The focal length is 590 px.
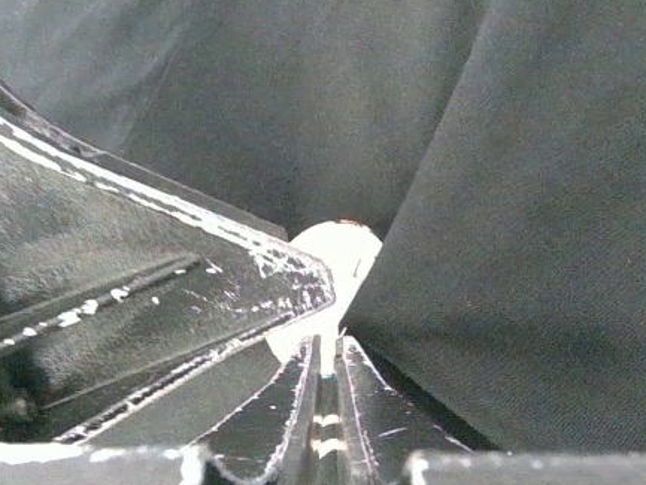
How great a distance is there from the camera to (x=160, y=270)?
123 mm

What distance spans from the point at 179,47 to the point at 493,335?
0.14m

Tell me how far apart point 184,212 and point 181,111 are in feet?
0.29

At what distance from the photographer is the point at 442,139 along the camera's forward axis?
15.7 cm

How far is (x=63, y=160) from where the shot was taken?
0.376ft

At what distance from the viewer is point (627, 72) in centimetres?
13.9

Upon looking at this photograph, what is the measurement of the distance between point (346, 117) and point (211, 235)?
2.62 inches

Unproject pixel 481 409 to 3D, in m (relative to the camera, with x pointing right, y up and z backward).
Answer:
(0.040, -0.043, -0.145)

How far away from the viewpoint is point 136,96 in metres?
0.21

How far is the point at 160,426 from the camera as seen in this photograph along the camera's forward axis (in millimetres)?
193

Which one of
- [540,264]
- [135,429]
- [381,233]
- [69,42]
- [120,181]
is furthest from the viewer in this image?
[69,42]

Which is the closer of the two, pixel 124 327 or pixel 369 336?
pixel 124 327

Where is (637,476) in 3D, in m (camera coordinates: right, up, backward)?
(0.018, -0.013, -0.032)

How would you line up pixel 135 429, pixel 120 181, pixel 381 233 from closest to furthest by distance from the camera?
pixel 120 181 < pixel 381 233 < pixel 135 429

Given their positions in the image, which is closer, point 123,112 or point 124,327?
point 124,327

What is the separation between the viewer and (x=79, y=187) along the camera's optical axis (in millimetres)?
116

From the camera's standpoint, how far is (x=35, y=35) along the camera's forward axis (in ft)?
0.79

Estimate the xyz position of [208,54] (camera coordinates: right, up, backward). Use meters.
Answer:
(-0.038, 0.062, -0.199)

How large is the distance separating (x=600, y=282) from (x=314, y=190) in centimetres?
8.3

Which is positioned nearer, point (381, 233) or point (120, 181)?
point (120, 181)

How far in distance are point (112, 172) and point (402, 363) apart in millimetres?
85

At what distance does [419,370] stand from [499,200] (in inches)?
1.91

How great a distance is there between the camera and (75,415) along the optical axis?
0.372 feet
